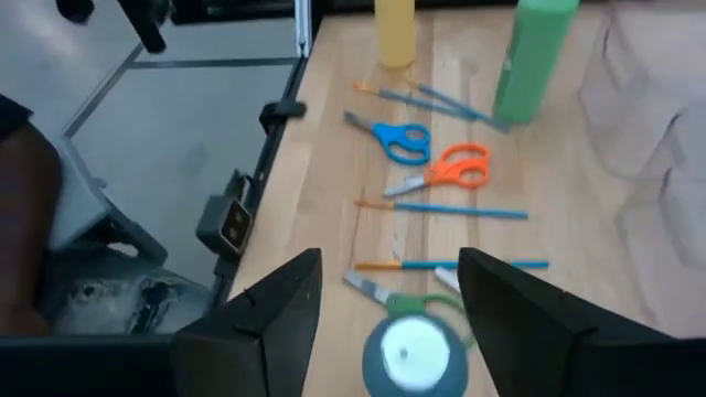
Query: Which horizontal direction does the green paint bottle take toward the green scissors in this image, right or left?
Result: left
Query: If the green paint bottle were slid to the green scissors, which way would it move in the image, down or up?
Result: down
